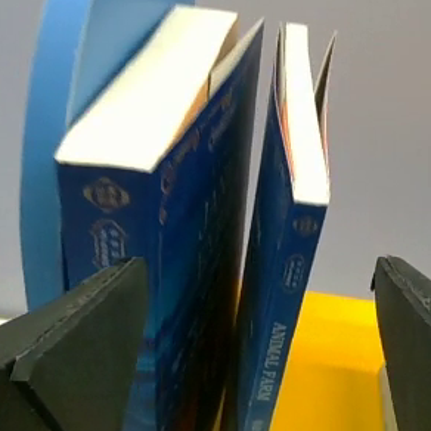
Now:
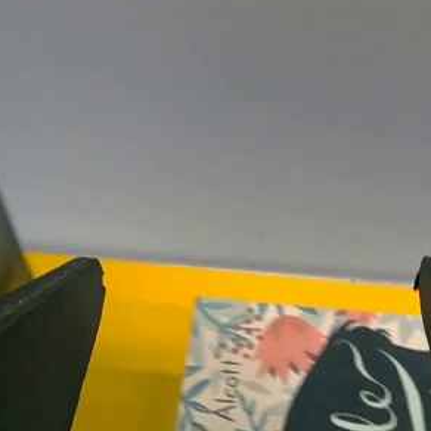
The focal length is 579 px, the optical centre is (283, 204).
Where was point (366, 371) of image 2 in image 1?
out of view
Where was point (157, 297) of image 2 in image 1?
[336, 317]
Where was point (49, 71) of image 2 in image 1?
hidden
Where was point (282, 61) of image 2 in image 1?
[397, 163]
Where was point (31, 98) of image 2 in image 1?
hidden
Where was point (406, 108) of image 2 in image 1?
out of view
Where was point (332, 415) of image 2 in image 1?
out of view
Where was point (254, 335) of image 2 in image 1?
out of view
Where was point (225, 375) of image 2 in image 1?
out of view
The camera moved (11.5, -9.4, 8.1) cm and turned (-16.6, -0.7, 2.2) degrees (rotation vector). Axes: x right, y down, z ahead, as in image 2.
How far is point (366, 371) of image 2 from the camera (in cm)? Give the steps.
Match in image 1: out of view, so can't triangulate
Depth ≈ 23.4 cm
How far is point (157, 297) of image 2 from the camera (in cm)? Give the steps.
Match in image 1: (336, 317)
Lens distortion: small
With the camera's turn undone = (336, 317) rotated by (16.6, 0.7, -2.2) degrees = (343, 146)
Disparity in x = 343 - 157 = 186 px
Pixels from centre = 343 - 283 = 60 px
Depth = (focal length * move right - pixels from centre * move ahead) / disparity = (579 * 11.5 - 60 * 8.1) / 186 = (6658.5 - 486) / 186 = 6172.5 / 186 = 33.2 cm
